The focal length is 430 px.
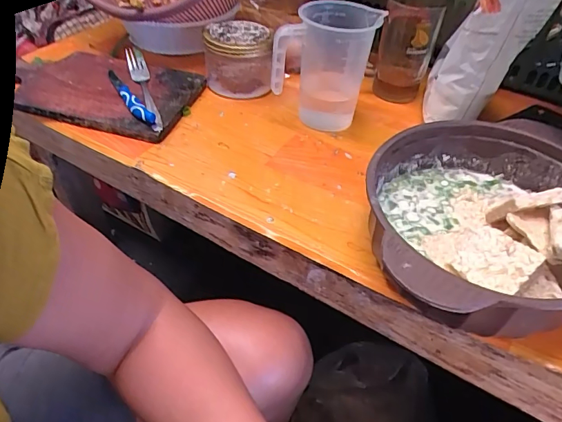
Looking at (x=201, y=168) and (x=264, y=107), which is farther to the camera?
(x=264, y=107)

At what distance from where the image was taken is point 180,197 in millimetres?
489

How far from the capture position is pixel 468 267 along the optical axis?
1.129ft

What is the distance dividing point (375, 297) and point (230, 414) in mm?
161

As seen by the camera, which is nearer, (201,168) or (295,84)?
(201,168)

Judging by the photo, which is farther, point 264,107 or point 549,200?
point 264,107

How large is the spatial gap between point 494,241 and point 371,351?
1.564ft

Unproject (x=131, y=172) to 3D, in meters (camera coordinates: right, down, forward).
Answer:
(-0.179, -0.046, 0.518)

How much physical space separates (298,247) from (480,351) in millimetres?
179

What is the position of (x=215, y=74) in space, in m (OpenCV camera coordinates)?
(-0.091, -0.190, 0.601)

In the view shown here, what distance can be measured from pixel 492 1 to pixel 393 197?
0.714ft

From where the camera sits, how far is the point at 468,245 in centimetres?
35.5

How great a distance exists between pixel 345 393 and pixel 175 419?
1.611 feet

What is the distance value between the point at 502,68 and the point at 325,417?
0.611 metres

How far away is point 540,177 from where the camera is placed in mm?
418

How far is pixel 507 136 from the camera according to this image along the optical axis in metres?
0.422

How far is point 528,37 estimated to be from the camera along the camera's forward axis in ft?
1.490

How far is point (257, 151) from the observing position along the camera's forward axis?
518 mm

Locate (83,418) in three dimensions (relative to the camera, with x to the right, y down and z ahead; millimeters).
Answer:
(-192, 201, 418)

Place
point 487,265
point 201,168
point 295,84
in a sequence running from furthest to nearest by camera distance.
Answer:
1. point 295,84
2. point 201,168
3. point 487,265

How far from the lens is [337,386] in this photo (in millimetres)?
751

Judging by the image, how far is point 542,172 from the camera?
414 mm

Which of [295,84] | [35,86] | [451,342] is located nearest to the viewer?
[451,342]
